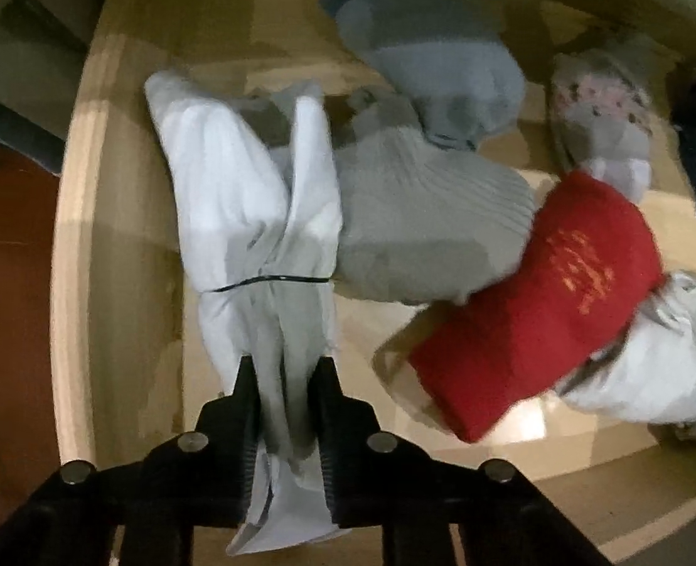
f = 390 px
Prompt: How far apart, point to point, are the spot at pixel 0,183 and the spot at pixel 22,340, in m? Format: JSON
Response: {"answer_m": 0.30}

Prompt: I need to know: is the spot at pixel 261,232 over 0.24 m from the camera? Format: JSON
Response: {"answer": false}

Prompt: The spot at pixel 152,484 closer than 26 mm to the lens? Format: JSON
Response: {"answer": false}

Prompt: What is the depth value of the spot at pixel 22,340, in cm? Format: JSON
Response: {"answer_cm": 48}

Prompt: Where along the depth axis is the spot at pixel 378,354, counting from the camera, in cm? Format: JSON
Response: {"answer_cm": 18}

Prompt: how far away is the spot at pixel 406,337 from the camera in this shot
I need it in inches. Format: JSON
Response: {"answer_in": 7}

